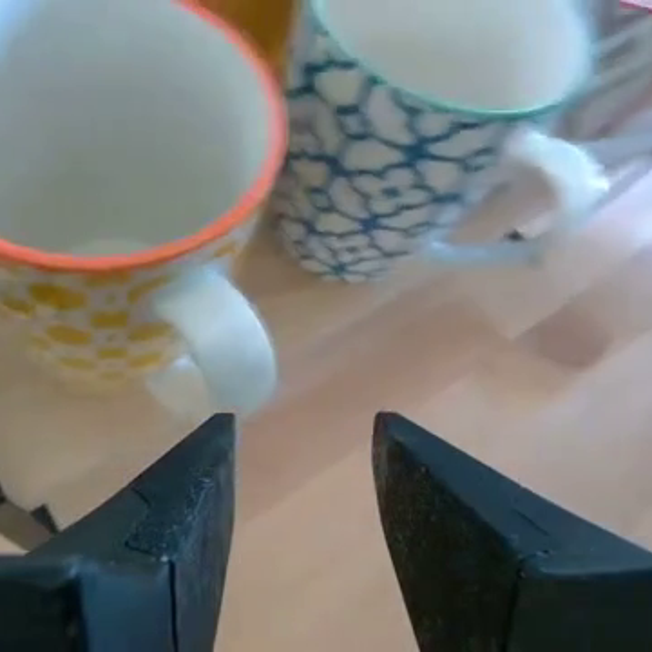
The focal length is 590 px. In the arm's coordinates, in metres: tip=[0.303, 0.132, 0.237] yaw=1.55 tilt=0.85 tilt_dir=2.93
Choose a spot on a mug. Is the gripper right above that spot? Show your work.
Mug: pixel (430, 80)
Going straight down, the gripper lands at: (175, 570)
Gap right in the picture: about 0.036 m
Gap up in the picture: about 0.094 m
Picture right, in the arm's axes = (cos(yaw), sin(yaw)) = (cos(1.55), sin(1.55)) = (0.021, 1.000)
Picture up, in the arm's axes = (-sin(yaw), cos(yaw)) = (-1.000, 0.021)
Move = gap right * picture right + gap up * picture up = 0.036 * (0.021, 1.000) + 0.094 * (-1.000, 0.021) = (-0.093, 0.038) m
Goal = tip + move = (0.303, 0.132) + (-0.093, 0.038) = (0.210, 0.170) m
Length of the move = sqrt((-0.093)^2 + 0.038^2) = 0.100 m
Lined up (within 0.02 m)? 0.100 >= 0.02, so no
